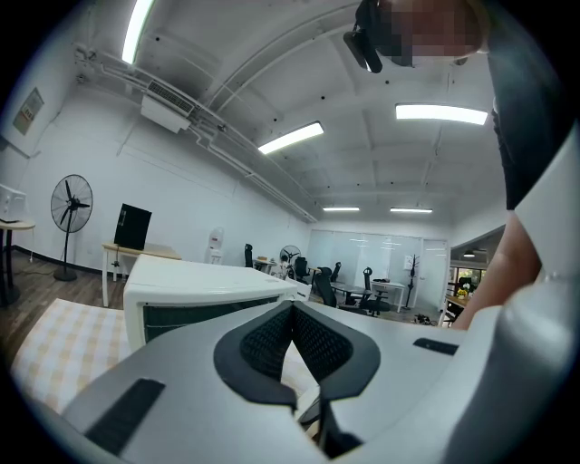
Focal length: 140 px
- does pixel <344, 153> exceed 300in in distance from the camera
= No.
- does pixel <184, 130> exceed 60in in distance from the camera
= Yes.
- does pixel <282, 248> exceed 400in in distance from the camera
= No.
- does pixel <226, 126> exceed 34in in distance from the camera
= Yes.
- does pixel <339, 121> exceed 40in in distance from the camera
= Yes.
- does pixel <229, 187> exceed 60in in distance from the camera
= Yes.
